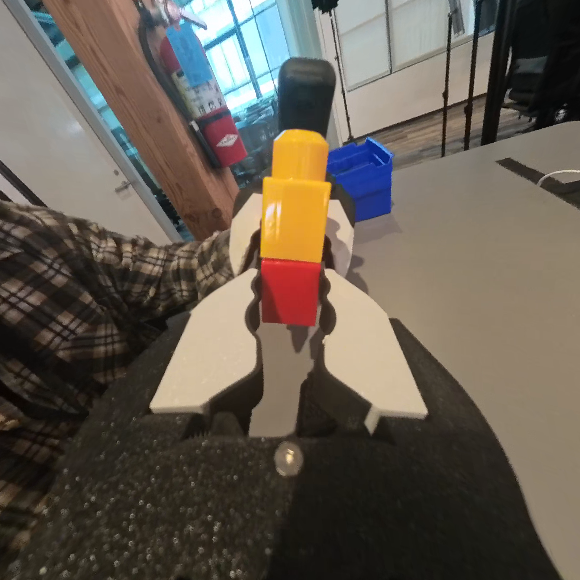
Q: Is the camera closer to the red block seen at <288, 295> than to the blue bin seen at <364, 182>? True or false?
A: true
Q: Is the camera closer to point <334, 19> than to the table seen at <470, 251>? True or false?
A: false
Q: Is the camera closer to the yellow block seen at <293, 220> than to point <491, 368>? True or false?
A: true
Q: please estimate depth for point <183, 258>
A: 41.2 centimeters
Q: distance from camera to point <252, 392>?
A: 7.2 centimeters
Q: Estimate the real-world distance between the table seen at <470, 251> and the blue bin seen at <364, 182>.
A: 20.5 centimeters
